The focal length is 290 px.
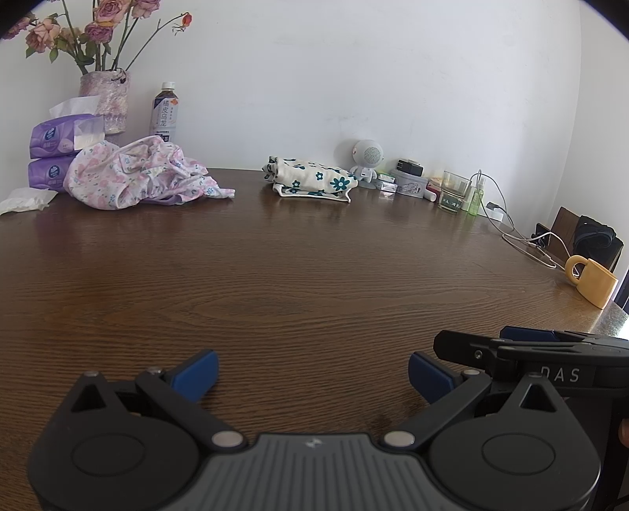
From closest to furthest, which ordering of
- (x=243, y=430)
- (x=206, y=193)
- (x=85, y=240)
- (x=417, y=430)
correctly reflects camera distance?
(x=417, y=430) < (x=243, y=430) < (x=85, y=240) < (x=206, y=193)

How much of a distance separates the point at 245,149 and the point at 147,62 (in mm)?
361

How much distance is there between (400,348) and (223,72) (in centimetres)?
71.3

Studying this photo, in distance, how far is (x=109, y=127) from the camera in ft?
1.433

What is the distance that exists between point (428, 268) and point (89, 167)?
55.5 centimetres

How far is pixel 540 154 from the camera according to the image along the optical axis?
985 millimetres

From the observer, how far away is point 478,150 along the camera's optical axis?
2.905 feet

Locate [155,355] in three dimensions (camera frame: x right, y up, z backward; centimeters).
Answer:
(-9.6, -4.3, -15.4)

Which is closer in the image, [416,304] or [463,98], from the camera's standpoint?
[416,304]

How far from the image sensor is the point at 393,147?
0.796 m

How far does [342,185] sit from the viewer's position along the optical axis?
525 millimetres

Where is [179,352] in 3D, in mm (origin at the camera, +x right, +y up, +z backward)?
(-82, -41, -161)

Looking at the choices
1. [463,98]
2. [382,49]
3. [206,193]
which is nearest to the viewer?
[206,193]

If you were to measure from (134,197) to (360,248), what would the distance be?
30.9cm

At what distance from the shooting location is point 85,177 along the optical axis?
344 millimetres

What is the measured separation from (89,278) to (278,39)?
0.702m

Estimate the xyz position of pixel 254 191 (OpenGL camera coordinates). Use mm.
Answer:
(-109, 170, -506)

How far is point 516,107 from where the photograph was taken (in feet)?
2.691

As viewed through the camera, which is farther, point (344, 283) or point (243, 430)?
point (344, 283)

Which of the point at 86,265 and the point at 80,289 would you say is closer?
the point at 80,289

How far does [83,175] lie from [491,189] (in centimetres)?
129.3

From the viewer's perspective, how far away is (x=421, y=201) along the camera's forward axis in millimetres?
781

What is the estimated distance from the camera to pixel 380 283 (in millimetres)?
287
